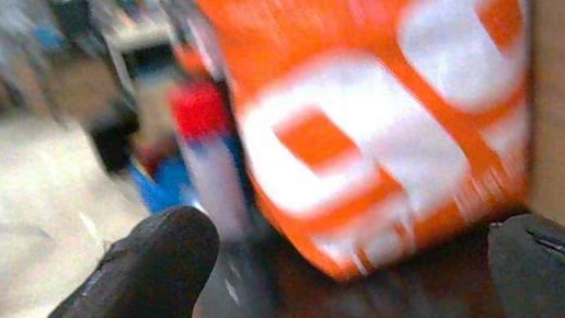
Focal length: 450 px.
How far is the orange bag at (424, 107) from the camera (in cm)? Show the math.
Physical size ~ 27.4 cm
Opposite edges: (237, 109), (526, 106)
Size in pixels = sqrt((526 - 237)**2 + (109 - 106)**2) = 289 px
Distance = focal length * physical size / size in pixels = 450 * 27.4 / 289 = 42.7 cm
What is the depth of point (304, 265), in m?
0.48
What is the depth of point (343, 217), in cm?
45.6
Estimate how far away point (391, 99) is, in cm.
41.2
